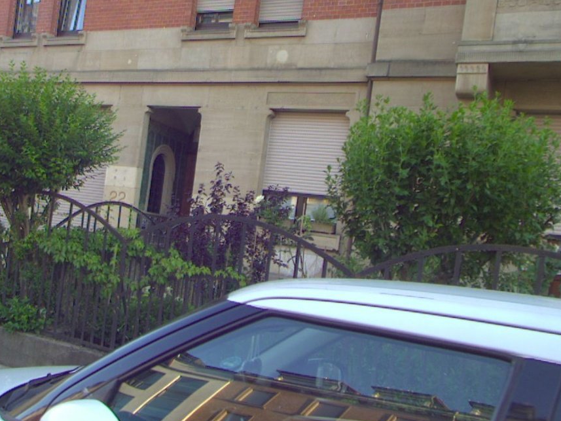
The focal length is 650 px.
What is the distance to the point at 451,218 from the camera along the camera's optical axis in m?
4.87

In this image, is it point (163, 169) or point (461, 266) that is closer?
point (461, 266)

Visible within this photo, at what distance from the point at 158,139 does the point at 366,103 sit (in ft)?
30.0

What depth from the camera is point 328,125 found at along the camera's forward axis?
1164 centimetres

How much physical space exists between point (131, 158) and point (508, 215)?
29.7 feet

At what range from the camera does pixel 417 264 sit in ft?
16.2

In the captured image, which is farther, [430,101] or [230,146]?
[230,146]

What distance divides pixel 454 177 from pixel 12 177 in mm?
3898

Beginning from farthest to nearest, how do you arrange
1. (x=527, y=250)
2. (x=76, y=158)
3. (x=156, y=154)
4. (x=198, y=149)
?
(x=198, y=149)
(x=156, y=154)
(x=76, y=158)
(x=527, y=250)

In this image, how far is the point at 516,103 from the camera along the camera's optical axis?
4.87 m

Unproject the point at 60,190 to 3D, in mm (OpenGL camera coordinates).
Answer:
(-2131, 199, -6027)

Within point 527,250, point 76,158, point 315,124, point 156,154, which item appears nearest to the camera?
point 527,250

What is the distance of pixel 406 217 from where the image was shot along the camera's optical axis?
5.19 meters

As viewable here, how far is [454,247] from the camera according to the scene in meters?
5.09

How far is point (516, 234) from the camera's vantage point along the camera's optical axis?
15.8ft

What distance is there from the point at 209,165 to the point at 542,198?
7.98 meters

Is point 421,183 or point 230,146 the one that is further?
point 230,146

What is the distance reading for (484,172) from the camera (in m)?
4.60

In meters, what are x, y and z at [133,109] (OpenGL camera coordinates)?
(-2.97, 1.98, -12.80)

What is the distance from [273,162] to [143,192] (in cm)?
296

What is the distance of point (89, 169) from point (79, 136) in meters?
0.57

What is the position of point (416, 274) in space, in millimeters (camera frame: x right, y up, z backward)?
(962, -451, -4953)

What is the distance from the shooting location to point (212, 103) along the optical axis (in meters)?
12.2
